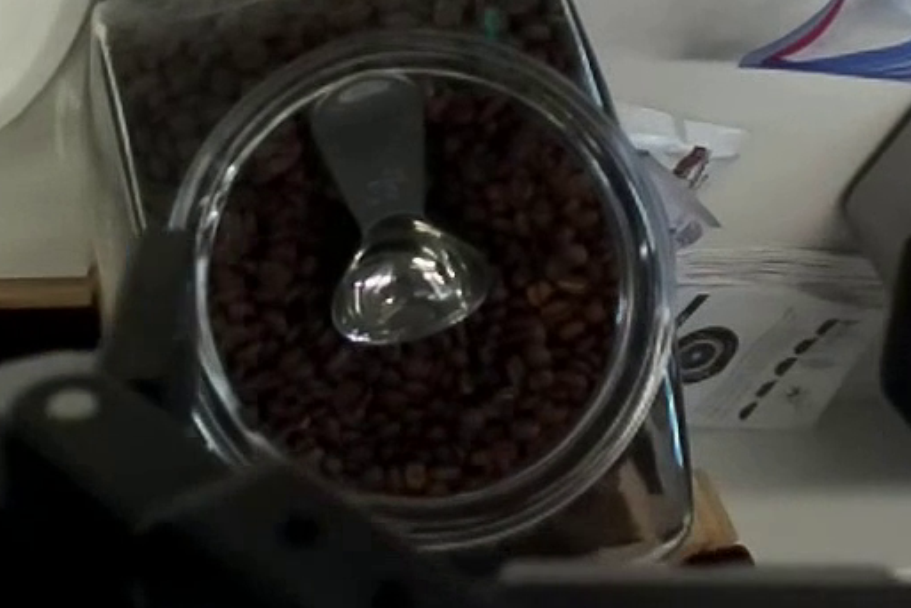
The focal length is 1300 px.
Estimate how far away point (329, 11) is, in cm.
35.2
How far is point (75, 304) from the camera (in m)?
0.50
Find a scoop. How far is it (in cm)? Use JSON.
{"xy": [416, 283], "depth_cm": 32.4}
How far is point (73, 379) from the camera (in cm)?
11.7
